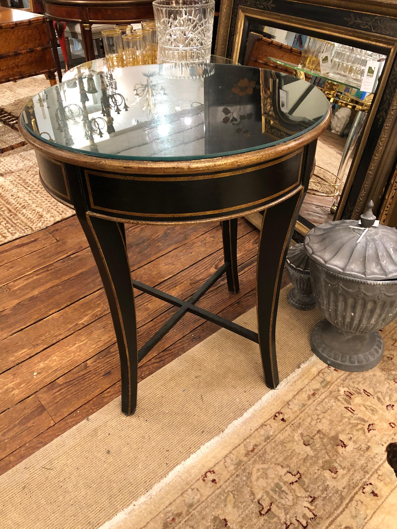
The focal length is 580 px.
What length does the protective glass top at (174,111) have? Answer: Somewhere around 0.63 m.
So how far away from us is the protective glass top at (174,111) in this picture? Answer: It's 1.22 m away.
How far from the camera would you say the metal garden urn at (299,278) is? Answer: It's roughly 1.68 m from the lens.
